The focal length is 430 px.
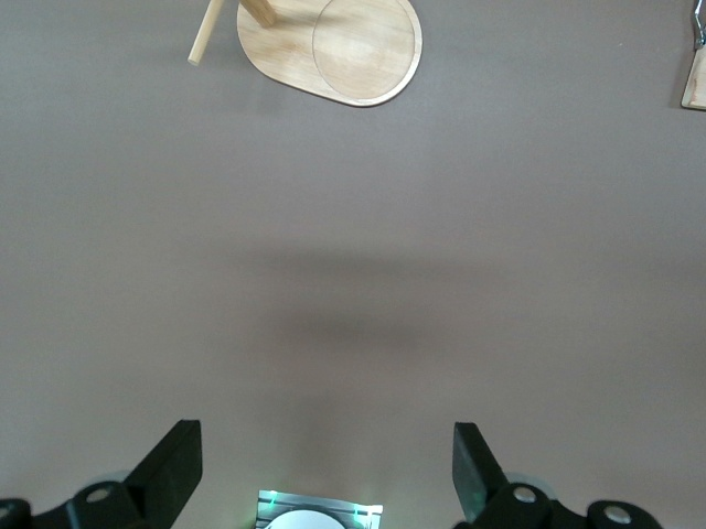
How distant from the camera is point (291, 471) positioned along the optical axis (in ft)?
2.18

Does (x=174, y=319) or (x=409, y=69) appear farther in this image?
(x=174, y=319)

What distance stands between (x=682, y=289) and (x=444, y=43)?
1.434ft

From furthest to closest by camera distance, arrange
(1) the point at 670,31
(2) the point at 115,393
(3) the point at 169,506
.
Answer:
(2) the point at 115,393, (1) the point at 670,31, (3) the point at 169,506

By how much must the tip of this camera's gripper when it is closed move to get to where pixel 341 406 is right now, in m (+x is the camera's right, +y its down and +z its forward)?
(-0.012, 0.139, 0.464)

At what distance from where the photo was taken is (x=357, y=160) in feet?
1.76

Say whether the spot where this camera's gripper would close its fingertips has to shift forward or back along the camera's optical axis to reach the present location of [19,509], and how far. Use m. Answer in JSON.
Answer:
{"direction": "back", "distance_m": 0.068}

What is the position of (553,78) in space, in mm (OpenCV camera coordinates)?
(231, -224, 497)

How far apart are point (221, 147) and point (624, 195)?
1.670ft

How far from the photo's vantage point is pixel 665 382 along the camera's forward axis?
1.927 ft

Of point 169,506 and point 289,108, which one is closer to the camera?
point 169,506

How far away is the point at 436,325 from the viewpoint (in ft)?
1.92

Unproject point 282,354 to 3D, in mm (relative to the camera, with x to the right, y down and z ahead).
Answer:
(-105, 122, 612)

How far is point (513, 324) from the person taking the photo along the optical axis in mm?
579

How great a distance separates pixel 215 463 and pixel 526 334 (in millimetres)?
511

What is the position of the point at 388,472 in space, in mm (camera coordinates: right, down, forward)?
(50, 312, 653)

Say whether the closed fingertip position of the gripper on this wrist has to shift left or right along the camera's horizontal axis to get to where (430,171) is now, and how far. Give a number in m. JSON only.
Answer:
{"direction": "right", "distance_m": 0.103}

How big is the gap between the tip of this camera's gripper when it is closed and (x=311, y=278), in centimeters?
42.1

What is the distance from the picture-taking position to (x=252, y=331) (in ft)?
1.99

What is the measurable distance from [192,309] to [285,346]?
14.1 centimetres

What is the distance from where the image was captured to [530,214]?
1.770ft

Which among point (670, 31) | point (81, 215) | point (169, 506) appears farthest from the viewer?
point (81, 215)

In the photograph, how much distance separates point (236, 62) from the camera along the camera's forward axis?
20.25 inches

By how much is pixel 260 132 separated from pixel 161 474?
478 millimetres

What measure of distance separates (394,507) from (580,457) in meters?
0.29

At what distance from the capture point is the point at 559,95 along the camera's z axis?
501 millimetres
